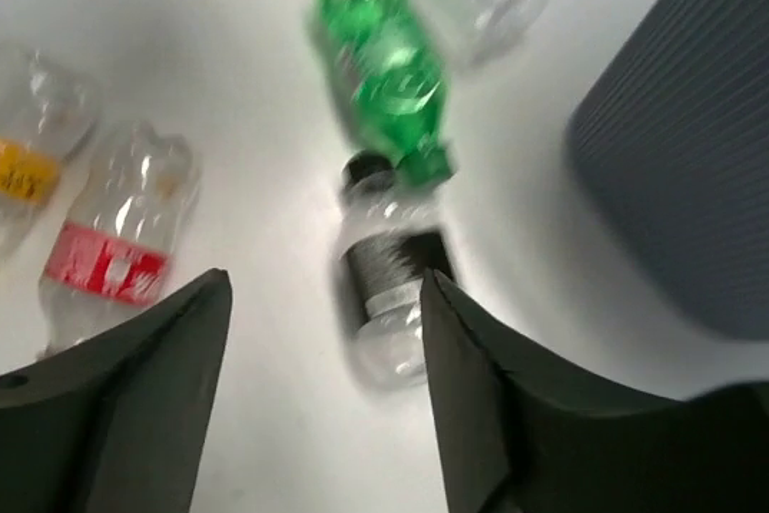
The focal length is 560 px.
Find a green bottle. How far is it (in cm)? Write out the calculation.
Location: (387, 73)
Edges: (338, 89), (429, 47)
Size in pixels = sqrt((429 - 338)^2 + (89 - 47)^2) = 100 px
Physical size ≈ 6.3 cm
Depth = focal length * physical size / size in pixels = 560 * 6.3 / 100 = 35.3 cm
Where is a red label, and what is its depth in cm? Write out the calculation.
Location: (95, 262)
Edges: (53, 248), (162, 284)
Size in pixels = sqrt((162 - 53)^2 + (284 - 248)^2) = 115 px
Physical size ≈ 5.9 cm
Depth = focal length * physical size / size in pixels = 560 * 5.9 / 115 = 28.7 cm
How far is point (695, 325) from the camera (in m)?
0.35
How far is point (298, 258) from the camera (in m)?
0.35
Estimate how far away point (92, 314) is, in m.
0.30
